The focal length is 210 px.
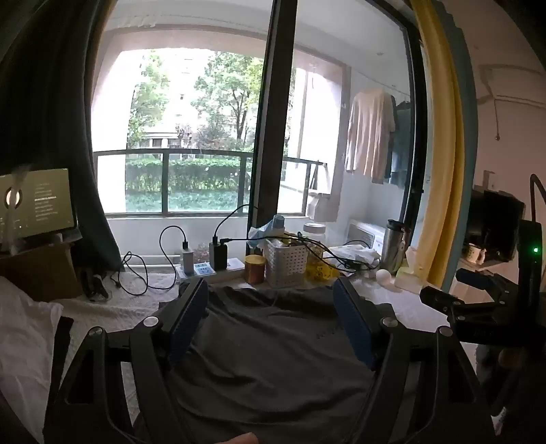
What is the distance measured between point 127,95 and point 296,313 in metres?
2.16

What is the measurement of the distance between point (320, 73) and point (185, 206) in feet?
6.56

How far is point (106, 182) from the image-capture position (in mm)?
1512

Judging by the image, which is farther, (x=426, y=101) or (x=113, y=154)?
(x=113, y=154)

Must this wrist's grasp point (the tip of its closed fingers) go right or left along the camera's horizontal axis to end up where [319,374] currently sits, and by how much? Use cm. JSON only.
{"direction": "right", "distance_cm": 7.9}

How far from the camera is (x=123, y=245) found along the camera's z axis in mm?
1599

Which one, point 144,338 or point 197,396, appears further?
point 197,396

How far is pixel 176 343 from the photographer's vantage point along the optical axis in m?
0.07

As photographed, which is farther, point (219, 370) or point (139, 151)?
point (139, 151)

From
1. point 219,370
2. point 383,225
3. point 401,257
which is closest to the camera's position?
point 219,370

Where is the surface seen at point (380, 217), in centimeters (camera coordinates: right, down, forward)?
(123.7, -7.0, 212.0)

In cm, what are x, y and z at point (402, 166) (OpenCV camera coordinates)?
(117.7, -50.8, 155.6)

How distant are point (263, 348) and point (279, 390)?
90 mm

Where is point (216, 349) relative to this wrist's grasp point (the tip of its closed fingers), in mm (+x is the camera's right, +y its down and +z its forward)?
(-87, 172, 163)

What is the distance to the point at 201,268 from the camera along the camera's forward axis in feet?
1.71

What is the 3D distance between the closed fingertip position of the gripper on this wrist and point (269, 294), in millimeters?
349

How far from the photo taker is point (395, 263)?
0.55 metres

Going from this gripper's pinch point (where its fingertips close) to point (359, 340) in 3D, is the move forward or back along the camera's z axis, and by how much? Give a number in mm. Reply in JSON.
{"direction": "back", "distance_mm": 50}

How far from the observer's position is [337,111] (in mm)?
2035

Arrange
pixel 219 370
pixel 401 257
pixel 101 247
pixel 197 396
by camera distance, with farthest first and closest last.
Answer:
pixel 401 257 → pixel 101 247 → pixel 219 370 → pixel 197 396

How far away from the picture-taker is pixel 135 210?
171.4 centimetres

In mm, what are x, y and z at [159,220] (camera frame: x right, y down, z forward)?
(-1005, -26, 1739)

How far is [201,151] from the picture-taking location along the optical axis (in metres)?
1.80

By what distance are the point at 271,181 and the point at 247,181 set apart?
4.943 ft

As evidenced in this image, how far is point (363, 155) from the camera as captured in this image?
58.34 inches

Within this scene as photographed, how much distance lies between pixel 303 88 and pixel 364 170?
1.20m

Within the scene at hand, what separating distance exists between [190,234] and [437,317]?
6.180 feet
